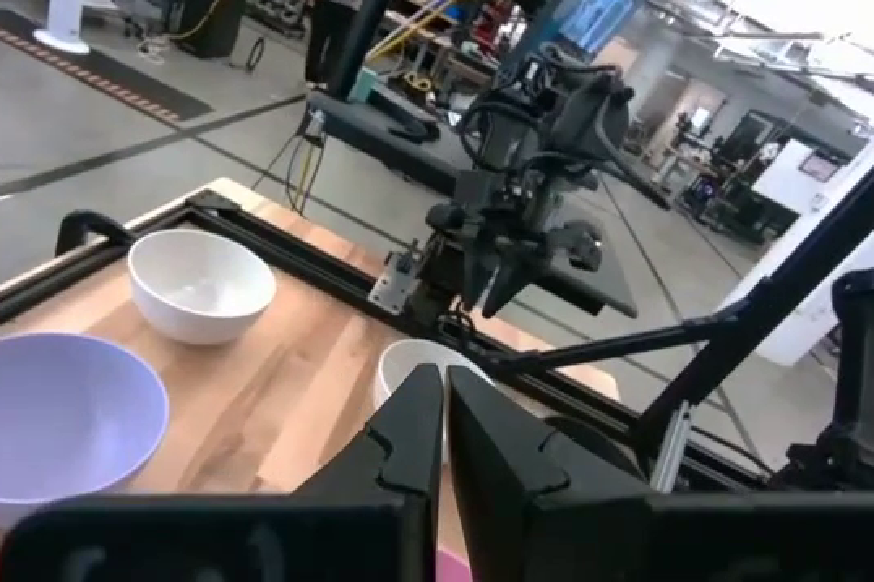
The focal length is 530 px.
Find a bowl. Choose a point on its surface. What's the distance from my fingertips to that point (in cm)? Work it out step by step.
Where the fingertips would meet: pixel (444, 387), depth ≈ 11.0 cm
Bowl: pixel (201, 279), depth ≈ 64.0 cm
Forward = object depth - fingertip depth = 64.0 - 11.0 = 53.0 cm
Right of the fingertips ≈ -24.6 cm
Down from the fingertips ≈ -3.9 cm
Total distance = √(forward² + right² + down²) = √(53.0² + (-24.6)² + (-3.9)²) = 58.6 cm
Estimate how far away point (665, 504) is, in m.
0.035
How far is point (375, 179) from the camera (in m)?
3.664
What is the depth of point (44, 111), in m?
2.694
